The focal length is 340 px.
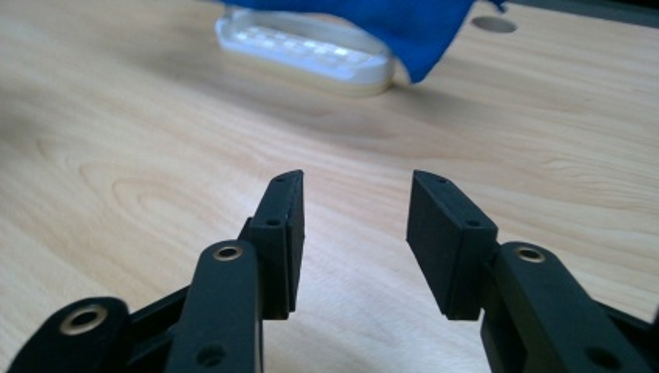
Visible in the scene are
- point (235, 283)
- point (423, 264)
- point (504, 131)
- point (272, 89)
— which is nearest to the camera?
point (235, 283)

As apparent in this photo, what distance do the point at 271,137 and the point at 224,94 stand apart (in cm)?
6.9

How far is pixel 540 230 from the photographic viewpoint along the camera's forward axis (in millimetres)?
180

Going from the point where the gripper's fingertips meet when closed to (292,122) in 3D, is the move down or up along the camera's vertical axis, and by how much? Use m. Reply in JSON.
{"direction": "up", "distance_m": 0.052}

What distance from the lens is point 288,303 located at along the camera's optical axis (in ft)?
0.256

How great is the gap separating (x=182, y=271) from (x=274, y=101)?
0.485 ft

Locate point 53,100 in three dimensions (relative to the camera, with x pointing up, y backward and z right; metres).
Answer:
(0.065, -0.254, -0.209)

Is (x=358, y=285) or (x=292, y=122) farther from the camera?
(x=292, y=122)

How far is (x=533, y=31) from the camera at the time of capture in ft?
1.202

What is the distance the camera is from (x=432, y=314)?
0.146 meters

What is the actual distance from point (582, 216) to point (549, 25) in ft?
0.985

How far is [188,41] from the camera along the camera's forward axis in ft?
1.086

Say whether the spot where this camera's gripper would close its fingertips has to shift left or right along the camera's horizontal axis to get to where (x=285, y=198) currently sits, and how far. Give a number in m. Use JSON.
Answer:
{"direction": "left", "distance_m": 0.020}

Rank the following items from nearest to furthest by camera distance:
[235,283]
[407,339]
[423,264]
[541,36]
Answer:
[235,283] → [423,264] → [407,339] → [541,36]

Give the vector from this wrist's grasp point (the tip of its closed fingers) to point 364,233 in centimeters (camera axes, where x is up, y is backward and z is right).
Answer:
(-1.8, -6.3, 1.0)

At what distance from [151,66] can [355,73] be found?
18.1cm

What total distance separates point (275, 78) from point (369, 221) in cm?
16.2

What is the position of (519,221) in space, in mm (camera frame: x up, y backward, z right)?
(-19, -183, 104)

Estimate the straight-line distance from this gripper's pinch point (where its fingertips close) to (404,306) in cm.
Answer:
6.4

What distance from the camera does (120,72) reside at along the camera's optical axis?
286mm

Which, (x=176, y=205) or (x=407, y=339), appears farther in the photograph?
(x=176, y=205)

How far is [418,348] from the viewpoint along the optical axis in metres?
0.136

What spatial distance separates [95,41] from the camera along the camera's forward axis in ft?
1.069

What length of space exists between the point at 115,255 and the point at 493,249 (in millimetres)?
166

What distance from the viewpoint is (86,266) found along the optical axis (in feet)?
0.518

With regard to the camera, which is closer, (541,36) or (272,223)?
(272,223)

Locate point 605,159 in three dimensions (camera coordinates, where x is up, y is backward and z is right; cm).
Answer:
(1.8, -22.1, 18.2)
